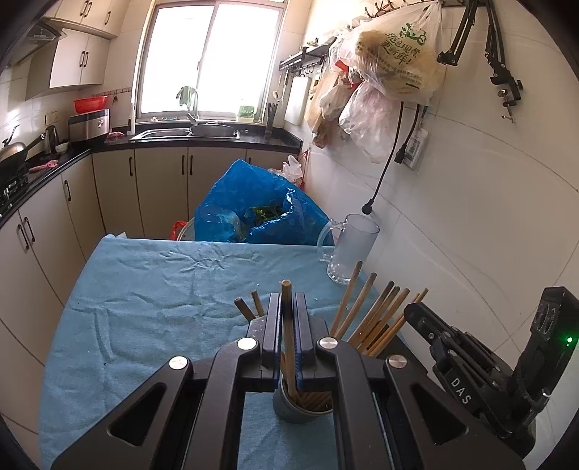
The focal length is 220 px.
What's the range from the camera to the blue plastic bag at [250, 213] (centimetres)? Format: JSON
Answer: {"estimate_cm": 81.6}
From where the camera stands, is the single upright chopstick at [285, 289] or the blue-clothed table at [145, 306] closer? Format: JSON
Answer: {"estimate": "single upright chopstick"}
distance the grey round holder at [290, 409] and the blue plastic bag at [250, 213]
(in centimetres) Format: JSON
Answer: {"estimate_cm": 69.4}
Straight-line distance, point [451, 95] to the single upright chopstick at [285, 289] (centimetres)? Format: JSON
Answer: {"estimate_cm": 59.9}
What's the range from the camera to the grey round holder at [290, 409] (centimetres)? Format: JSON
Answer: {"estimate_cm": 20.8}
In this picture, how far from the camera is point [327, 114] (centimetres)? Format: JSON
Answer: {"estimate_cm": 79.0}
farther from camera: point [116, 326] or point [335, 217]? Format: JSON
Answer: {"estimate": "point [335, 217]"}
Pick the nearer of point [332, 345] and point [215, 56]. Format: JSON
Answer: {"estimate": "point [332, 345]"}
